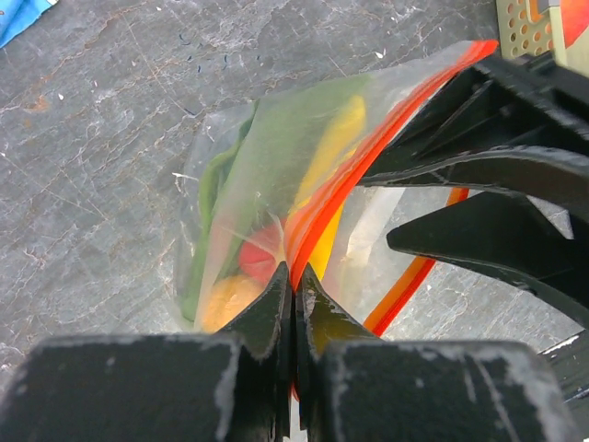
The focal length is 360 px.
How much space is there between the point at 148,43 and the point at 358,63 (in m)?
0.206

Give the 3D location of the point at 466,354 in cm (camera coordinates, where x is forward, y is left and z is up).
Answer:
(3.2, -1.5, -1.2)

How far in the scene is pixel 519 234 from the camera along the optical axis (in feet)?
0.563

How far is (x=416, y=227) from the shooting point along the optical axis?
0.690 ft

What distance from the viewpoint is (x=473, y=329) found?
38.8 cm

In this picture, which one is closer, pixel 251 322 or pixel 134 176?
pixel 251 322

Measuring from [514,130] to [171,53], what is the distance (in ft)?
1.036

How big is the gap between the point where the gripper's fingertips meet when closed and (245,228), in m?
0.186

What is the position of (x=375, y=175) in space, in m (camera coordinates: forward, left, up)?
(0.172, -0.036, 0.022)

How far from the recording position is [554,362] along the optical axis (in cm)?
40.1

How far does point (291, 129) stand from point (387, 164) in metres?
0.186

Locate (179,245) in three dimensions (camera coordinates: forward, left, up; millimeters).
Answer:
(344, 115, -24)

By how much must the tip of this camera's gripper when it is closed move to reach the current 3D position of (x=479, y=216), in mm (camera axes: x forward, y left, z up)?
(42, -99, 21)

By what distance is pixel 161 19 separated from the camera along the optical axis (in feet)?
1.114

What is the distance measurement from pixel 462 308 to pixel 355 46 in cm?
29.9

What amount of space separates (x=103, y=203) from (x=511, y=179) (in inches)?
13.11

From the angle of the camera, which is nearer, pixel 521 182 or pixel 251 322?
pixel 251 322

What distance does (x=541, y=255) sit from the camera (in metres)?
0.158

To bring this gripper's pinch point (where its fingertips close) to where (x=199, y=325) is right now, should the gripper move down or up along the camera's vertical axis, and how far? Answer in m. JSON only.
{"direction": "down", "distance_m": 0.080}

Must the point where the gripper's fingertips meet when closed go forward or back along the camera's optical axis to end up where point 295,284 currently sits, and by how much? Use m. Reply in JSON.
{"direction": "back", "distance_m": 0.032}

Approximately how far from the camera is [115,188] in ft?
1.100

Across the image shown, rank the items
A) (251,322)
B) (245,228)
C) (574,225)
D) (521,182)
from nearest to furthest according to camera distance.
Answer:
(251,322), (521,182), (574,225), (245,228)

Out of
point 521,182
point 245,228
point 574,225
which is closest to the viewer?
point 521,182

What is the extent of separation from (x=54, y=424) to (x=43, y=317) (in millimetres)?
377

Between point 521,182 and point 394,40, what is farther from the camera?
point 394,40

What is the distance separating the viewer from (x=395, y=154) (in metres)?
0.174

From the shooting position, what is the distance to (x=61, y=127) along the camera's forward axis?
1.077 ft
